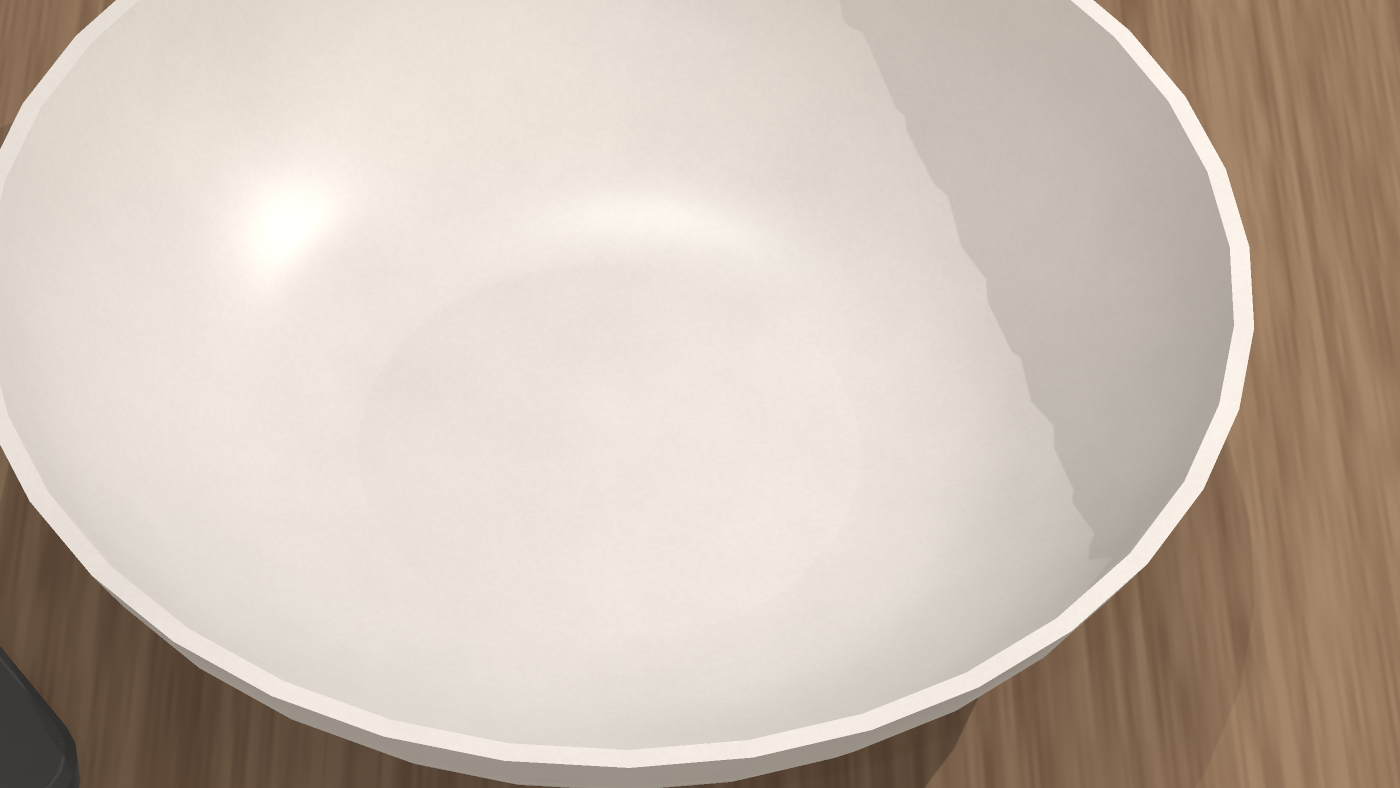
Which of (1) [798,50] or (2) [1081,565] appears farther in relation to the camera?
(1) [798,50]

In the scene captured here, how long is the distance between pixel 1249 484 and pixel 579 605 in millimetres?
111

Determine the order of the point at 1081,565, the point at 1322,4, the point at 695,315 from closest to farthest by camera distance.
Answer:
1. the point at 1081,565
2. the point at 695,315
3. the point at 1322,4

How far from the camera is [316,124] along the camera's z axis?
0.657 m

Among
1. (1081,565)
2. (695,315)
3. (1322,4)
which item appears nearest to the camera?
(1081,565)

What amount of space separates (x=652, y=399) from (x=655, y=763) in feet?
0.375

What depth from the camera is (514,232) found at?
66.2cm

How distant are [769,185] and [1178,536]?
0.307 ft

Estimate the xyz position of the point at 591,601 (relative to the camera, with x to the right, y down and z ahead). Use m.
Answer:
(-0.017, 0.032, 0.610)

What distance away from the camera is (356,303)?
2.131 ft

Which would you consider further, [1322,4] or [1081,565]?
[1322,4]

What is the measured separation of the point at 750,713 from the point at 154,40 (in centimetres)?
14.9

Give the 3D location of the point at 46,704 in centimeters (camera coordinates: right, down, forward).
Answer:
(-9.7, 4.6, 59.1)

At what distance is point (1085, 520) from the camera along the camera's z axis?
1.964 feet

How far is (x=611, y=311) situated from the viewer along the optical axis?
65.1 cm

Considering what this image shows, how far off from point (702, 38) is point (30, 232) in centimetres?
12.4

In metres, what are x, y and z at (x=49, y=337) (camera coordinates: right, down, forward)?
(-0.099, -0.009, 0.605)

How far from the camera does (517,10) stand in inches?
26.32

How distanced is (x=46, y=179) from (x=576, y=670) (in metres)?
0.113

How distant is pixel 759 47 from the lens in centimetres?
66.8

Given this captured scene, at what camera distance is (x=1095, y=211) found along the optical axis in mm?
636

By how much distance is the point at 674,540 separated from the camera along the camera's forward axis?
619 mm

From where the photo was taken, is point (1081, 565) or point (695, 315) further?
point (695, 315)
